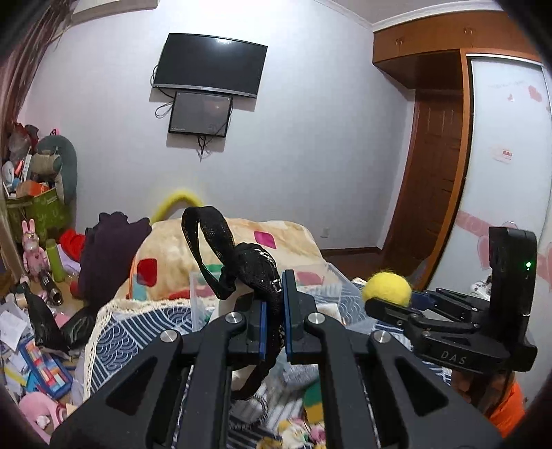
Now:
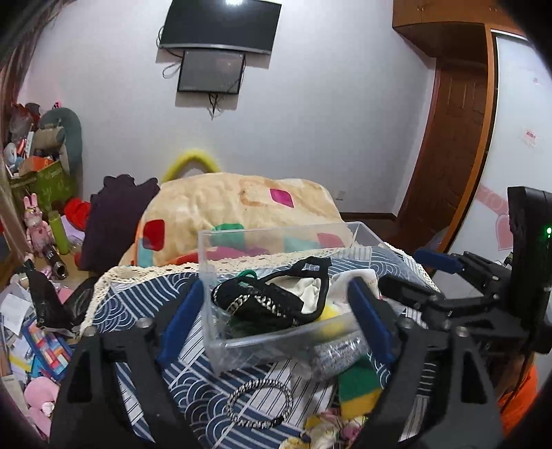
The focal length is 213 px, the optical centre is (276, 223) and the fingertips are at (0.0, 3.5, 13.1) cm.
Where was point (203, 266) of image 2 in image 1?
[193, 302]
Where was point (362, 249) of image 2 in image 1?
[332, 286]
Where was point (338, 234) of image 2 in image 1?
[317, 272]
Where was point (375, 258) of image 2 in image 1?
[344, 293]
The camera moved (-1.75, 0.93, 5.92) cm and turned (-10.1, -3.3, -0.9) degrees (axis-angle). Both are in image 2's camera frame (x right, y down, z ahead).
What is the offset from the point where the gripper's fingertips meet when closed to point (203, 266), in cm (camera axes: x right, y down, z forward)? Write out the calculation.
In image 1: (193, 302)
Lens distortion: too large to triangulate
Depth by eye ≈ 21.1 cm
Right of the camera ≈ -7.7 cm
Down from the camera ≈ 4.5 cm
From the fingertips = (right, down, depth) − fingertips = (-7.7, 4.5, 21.1) − (0.0, 3.5, 13.1) = (-7.7, 1.0, 8.0) cm
Would closing now pinch that exact spot? no
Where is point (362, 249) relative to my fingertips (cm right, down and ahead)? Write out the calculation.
In image 1: (332, 286)
Lens distortion: too large to triangulate
Depth by eye ≈ 33.3 cm
Right of the camera ≈ 14.3 cm
Down from the camera ≈ 4.3 cm
From the fingertips = (right, down, depth) − fingertips = (14.3, 4.3, 33.3) − (0.0, 3.5, 13.1) = (14.3, 0.8, 20.2) cm
Would closing now pinch that exact spot? no
